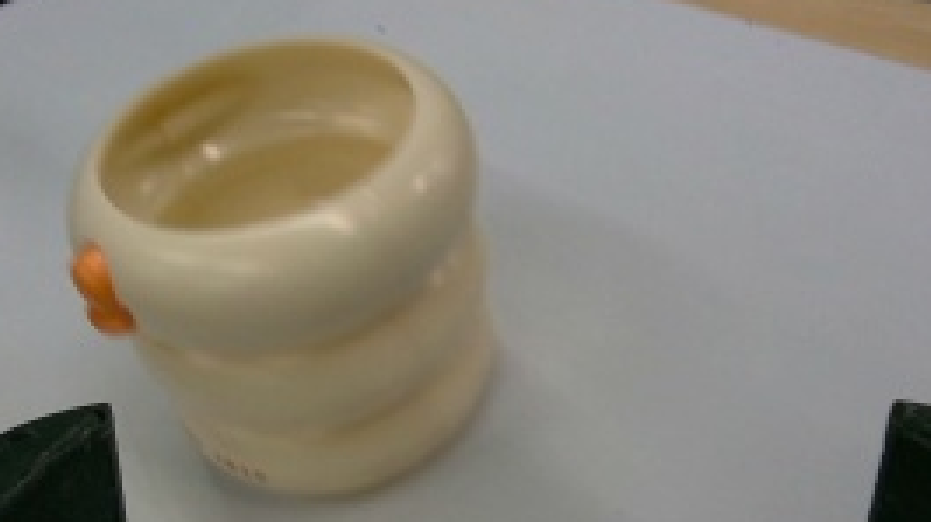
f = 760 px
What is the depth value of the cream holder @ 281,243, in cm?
15.7 centimeters
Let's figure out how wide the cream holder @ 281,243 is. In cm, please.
9.9 centimeters
